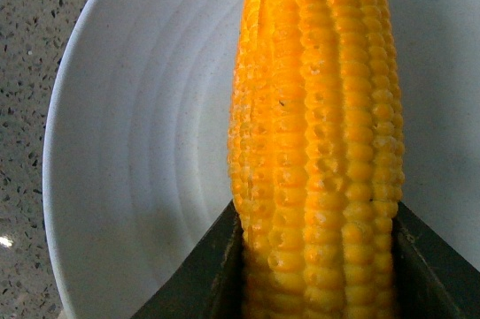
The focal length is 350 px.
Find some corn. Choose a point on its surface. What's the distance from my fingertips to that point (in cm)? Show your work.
Where the fingertips would meet: at (311, 201), depth ≈ 10.0 cm
Corn: at (315, 138), depth ≈ 7.9 cm
Forward = object depth - fingertip depth = 7.9 - 10.0 = -2.1 cm
Right of the fingertips ≈ -0.1 cm
Down from the fingertips ≈ -1.9 cm
Distance = √(forward² + right² + down²) = √((-2.1)² + (-0.1)² + (-1.9)²) = 2.8 cm
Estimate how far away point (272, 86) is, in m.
0.085
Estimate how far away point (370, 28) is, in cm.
9.0
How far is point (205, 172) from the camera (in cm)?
12.0
